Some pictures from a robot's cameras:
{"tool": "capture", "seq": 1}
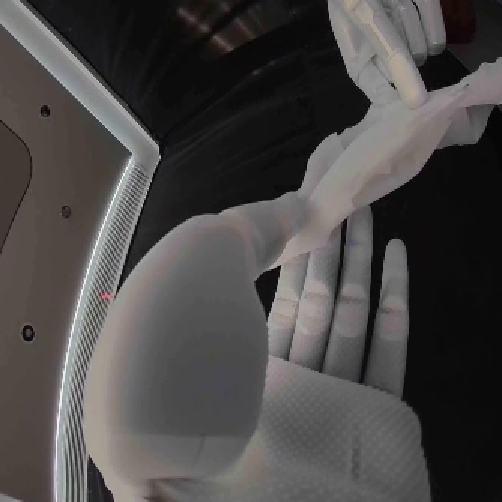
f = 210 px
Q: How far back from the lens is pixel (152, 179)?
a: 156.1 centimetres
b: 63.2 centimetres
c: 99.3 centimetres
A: a
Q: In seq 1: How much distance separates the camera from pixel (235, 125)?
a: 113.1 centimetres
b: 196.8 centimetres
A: a
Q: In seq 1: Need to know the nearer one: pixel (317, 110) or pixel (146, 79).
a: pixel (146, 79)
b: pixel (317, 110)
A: b
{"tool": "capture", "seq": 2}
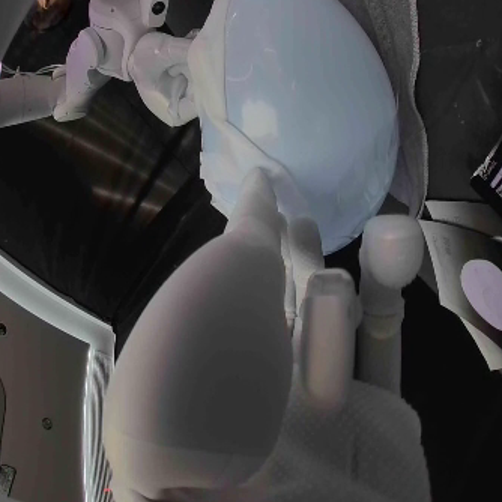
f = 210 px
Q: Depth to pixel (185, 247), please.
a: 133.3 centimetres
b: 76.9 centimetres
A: a
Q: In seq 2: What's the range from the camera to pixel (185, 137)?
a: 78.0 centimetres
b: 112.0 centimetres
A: b
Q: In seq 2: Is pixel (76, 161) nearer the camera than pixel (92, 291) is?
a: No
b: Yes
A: b
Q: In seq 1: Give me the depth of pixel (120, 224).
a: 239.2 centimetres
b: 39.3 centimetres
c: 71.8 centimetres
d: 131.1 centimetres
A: d
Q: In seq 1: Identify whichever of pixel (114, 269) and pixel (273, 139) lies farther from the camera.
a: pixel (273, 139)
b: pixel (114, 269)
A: b
